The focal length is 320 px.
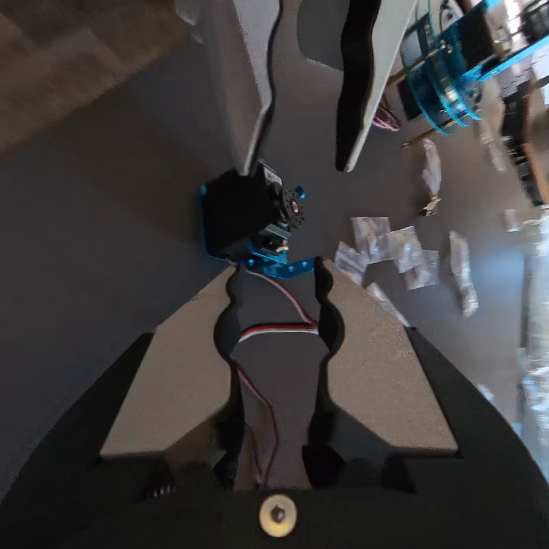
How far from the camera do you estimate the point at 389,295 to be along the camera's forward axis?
0.962 ft

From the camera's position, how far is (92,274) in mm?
148

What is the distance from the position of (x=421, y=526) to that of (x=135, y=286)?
0.148 metres

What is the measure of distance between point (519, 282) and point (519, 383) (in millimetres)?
182

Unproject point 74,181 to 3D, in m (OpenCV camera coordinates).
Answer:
(-0.091, -0.042, 0.152)

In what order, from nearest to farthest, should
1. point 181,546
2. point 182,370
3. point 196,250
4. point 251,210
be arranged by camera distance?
point 181,546
point 182,370
point 251,210
point 196,250

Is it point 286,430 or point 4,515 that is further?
point 286,430

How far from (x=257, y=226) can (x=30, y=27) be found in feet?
4.947

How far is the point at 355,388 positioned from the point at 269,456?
0.454 feet

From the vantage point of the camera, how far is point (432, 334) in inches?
12.95

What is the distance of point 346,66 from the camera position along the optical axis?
13.5cm

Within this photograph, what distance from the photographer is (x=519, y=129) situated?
243.6 centimetres

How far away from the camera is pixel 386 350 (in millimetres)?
85

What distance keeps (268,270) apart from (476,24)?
28.3cm

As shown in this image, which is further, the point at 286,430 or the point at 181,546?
the point at 286,430

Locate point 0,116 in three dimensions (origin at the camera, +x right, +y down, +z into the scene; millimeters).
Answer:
(-837, -477, 1039)

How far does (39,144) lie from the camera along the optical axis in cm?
14.7

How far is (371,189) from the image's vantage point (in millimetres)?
306

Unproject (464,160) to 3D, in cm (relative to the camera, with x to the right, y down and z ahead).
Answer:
(28.2, -16.7, 47.7)

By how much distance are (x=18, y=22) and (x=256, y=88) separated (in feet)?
5.007

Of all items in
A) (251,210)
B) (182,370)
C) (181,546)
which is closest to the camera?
(181,546)

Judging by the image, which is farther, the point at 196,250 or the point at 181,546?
the point at 196,250

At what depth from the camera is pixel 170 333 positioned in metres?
0.093
